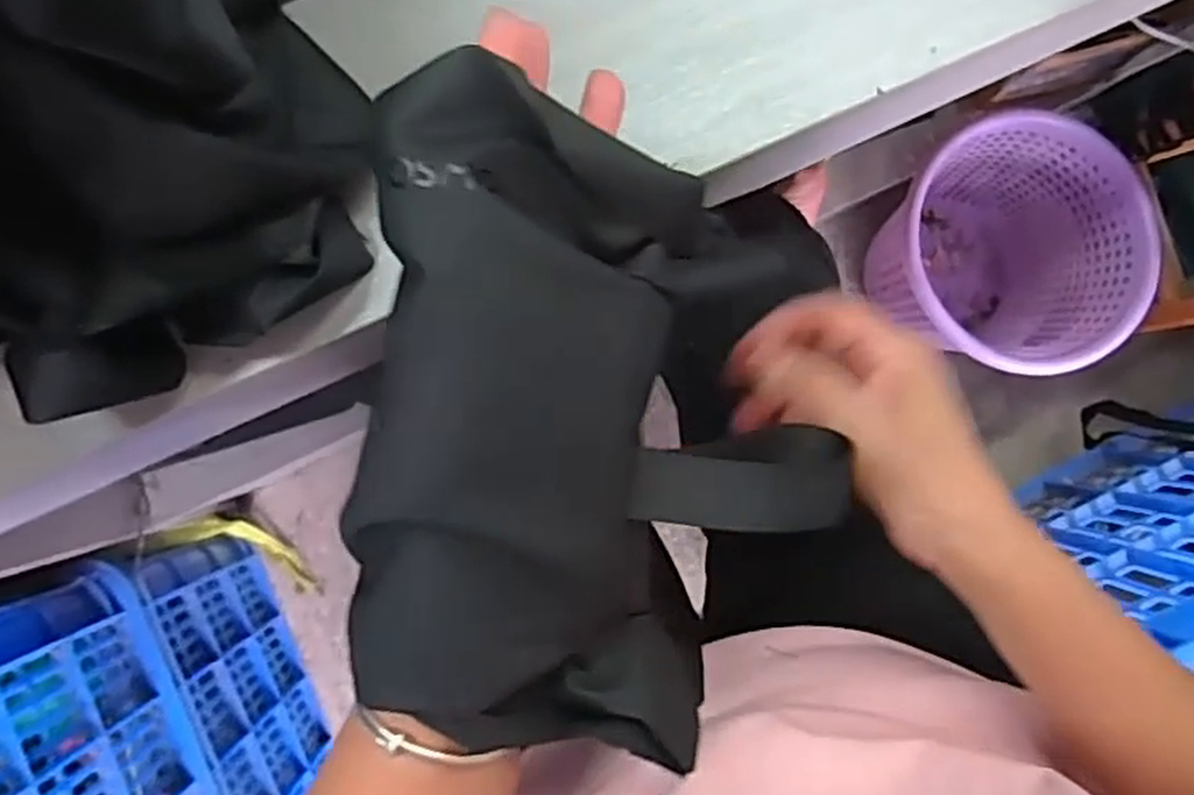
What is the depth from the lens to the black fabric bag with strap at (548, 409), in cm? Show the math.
Opposite edges: (484, 49), (484, 752)
Physical span across the view ≈ 23.0 cm
Span in the image = 752 − 49 = 703 px
Focal length ≈ 870 px
Depth = focal length × physical span ÷ span in the image = 870 × 23.0 ÷ 703 = 28.5 cm
